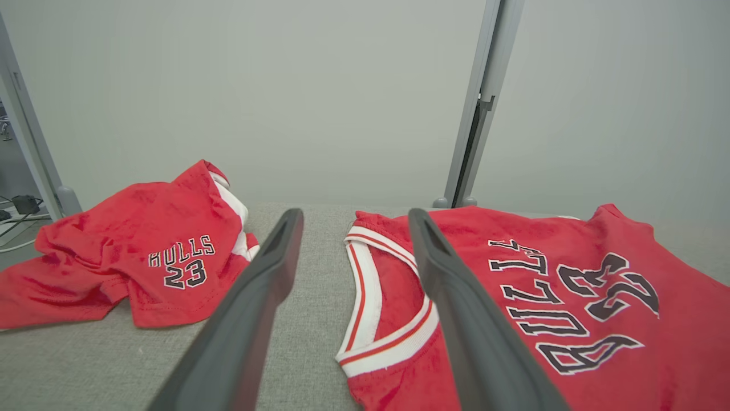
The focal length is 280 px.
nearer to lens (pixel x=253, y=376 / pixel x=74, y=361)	pixel x=253, y=376
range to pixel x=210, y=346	5.8 centimetres
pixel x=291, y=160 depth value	67.6 centimetres
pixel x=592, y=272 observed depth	27.7 centimetres
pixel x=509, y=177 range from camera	72.9 centimetres
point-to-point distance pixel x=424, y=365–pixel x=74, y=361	24.4 centimetres
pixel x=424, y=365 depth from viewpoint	19.0 centimetres
